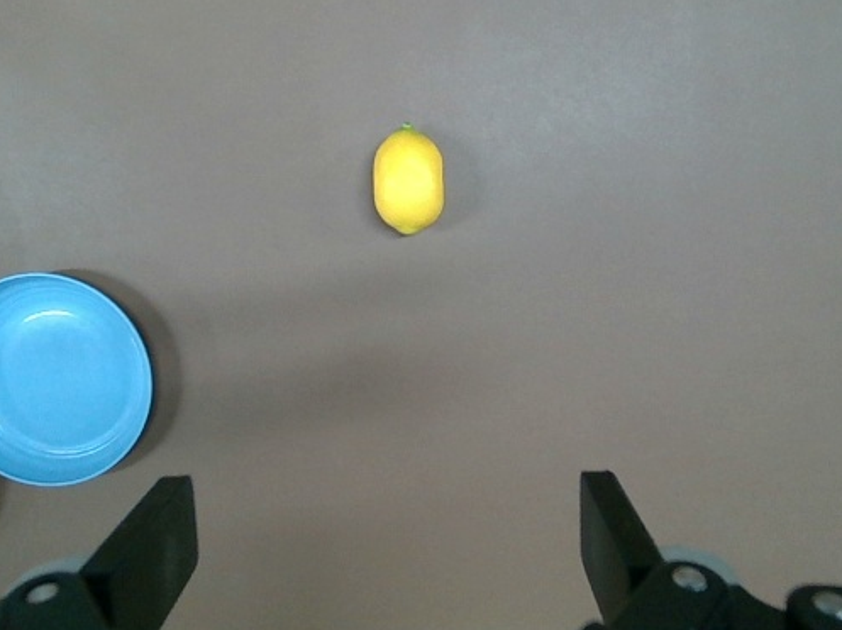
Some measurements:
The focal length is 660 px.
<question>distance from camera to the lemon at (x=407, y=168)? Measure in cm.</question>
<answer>About 53 centimeters</answer>
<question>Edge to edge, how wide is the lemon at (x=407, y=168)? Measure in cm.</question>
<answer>About 6 centimeters</answer>
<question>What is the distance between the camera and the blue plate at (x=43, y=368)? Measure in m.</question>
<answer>About 0.60 meters</answer>
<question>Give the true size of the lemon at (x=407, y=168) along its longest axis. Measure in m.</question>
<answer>About 0.09 meters</answer>
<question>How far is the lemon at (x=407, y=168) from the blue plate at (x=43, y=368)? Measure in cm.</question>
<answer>About 39 centimeters</answer>
